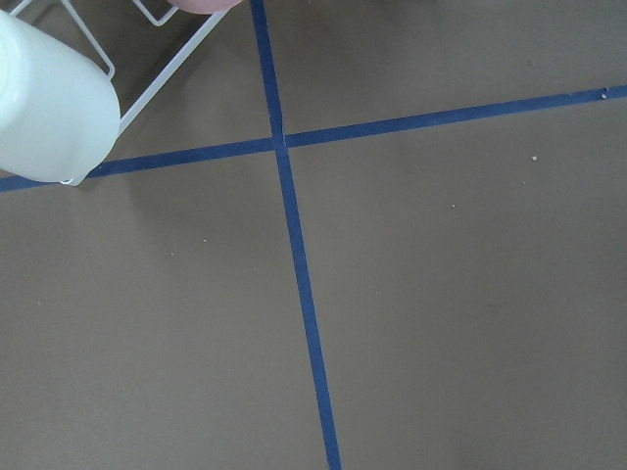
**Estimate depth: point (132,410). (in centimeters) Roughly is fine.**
34 centimeters

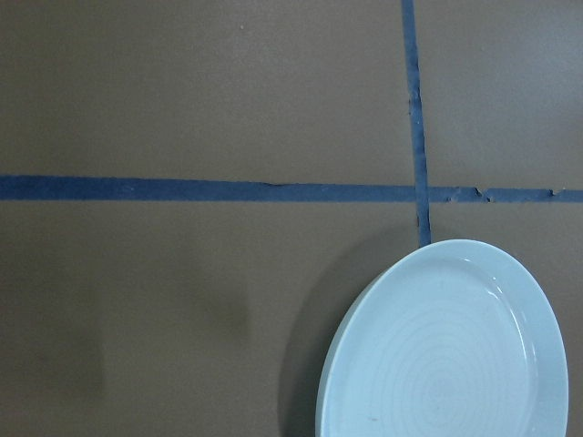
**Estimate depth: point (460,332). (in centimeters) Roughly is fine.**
26 centimeters

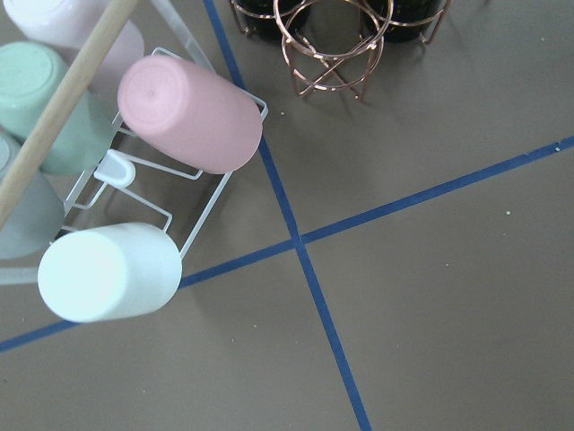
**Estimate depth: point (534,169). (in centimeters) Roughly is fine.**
40 centimeters

